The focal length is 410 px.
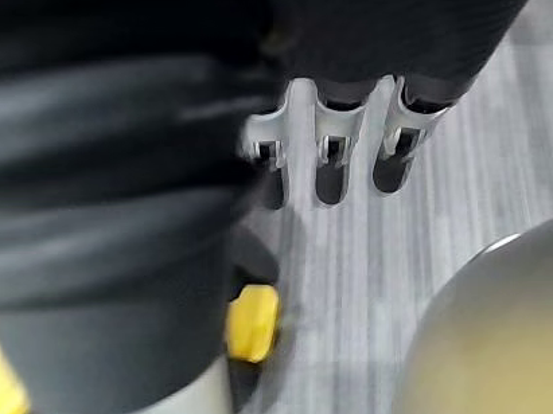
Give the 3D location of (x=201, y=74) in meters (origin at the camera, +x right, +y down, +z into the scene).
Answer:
(-0.009, -0.015, 0.048)

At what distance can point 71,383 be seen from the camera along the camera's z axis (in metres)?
0.051

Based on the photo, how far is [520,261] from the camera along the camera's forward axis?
138 mm

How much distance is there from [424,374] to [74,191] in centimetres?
14.1

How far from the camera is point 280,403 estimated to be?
2.012 feet

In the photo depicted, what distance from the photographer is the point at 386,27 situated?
65mm

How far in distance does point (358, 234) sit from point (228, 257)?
0.638 meters

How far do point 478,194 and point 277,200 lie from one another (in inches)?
21.91

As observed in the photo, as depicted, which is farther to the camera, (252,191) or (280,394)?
(280,394)

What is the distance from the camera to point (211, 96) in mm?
50

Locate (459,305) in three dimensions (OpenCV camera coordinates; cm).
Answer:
(6.9, 3.7, 14.7)

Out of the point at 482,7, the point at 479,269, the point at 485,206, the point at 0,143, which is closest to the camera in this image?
the point at 0,143

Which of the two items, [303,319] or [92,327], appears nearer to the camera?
[92,327]

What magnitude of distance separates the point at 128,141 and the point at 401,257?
2.062 ft

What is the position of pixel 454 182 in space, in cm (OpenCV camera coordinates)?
(28.9, -4.0, 64.4)

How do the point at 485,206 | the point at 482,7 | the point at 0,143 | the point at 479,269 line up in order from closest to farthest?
the point at 0,143 → the point at 482,7 → the point at 479,269 → the point at 485,206

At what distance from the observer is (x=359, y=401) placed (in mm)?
560

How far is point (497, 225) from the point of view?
0.585 metres

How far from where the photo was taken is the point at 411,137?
0.435 ft

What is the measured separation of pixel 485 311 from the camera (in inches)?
5.23

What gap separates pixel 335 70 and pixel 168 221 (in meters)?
0.041

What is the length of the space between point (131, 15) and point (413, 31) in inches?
1.78

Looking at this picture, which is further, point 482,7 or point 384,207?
point 384,207
